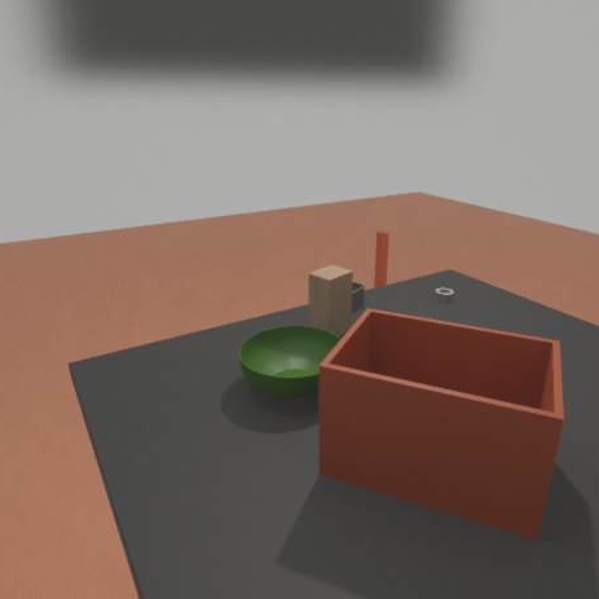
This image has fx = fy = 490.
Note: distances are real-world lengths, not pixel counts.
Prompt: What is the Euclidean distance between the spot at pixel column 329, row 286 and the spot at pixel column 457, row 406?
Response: Approx. 418 mm.

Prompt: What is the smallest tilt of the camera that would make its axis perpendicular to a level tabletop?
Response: Approx. 67 degrees.

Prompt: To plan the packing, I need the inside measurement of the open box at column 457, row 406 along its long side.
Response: Approx. 231 mm.

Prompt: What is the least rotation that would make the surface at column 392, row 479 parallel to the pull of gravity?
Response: Approx. 0 degrees.

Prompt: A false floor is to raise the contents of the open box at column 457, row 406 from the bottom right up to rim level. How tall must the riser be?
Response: Approx. 143 mm.

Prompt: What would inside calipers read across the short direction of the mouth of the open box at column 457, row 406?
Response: Approx. 153 mm.

